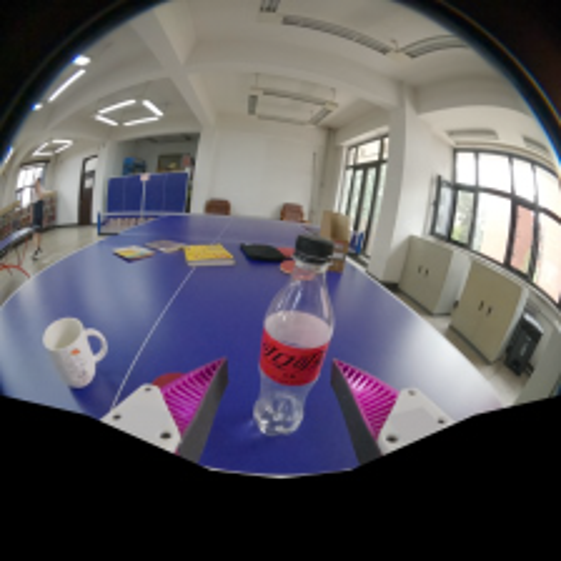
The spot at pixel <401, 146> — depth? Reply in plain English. Roughly 253.6 cm from the viewpoint.
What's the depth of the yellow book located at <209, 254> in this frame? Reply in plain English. Approximately 89.9 cm.
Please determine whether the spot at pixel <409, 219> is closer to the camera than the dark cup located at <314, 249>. no
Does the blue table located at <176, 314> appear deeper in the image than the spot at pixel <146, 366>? yes
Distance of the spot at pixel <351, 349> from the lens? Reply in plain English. I'd estimate 43.3 cm.
